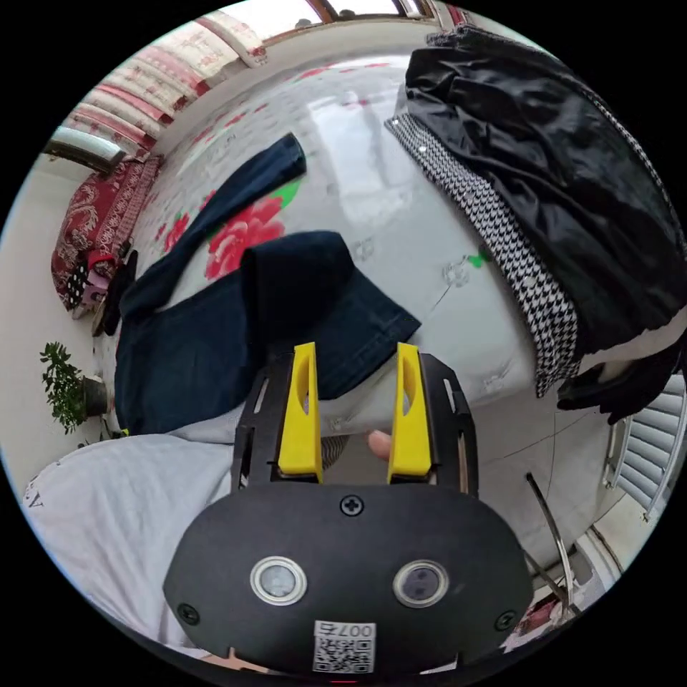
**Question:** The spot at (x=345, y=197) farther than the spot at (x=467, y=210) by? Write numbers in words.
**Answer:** eighty-five millimetres

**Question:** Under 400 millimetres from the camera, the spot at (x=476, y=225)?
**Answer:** yes

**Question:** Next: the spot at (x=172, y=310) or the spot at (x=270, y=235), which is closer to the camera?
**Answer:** the spot at (x=270, y=235)

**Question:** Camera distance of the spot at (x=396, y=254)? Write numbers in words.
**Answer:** two hundred seventy-eight millimetres

